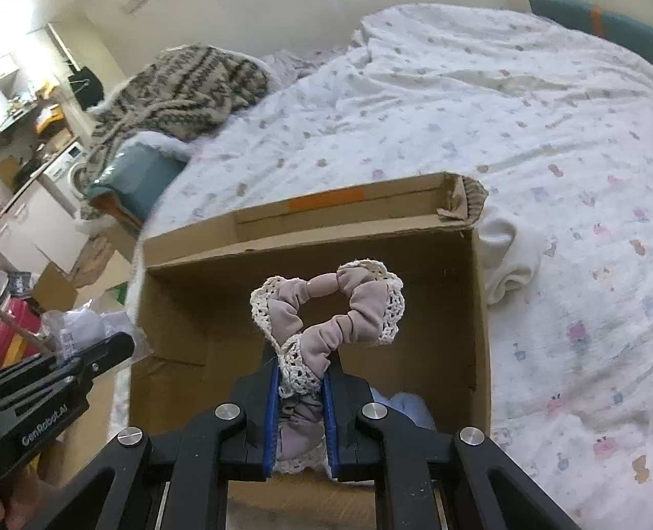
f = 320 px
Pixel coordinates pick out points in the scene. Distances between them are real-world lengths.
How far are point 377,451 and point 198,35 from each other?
72in
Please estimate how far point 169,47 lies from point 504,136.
66in
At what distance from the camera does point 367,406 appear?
3in
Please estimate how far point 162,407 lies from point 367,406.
10in
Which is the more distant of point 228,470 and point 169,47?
point 169,47
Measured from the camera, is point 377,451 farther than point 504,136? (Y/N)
N
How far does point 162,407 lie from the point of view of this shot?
10in
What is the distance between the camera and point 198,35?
49in
